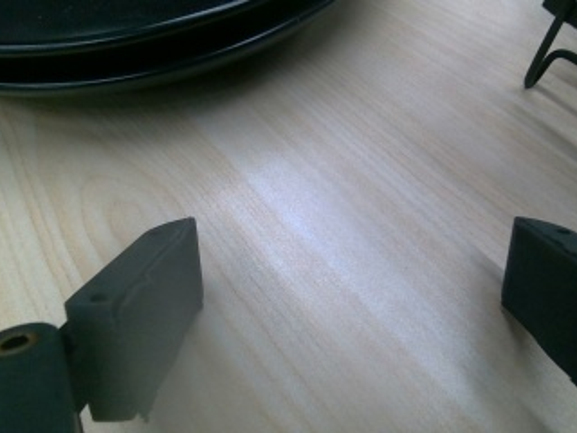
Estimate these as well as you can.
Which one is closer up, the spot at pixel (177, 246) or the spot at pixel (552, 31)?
spot at pixel (177, 246)
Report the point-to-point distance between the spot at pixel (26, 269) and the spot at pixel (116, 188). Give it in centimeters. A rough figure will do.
3
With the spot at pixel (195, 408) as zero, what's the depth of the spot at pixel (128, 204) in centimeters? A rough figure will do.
3
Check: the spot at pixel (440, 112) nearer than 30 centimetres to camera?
yes
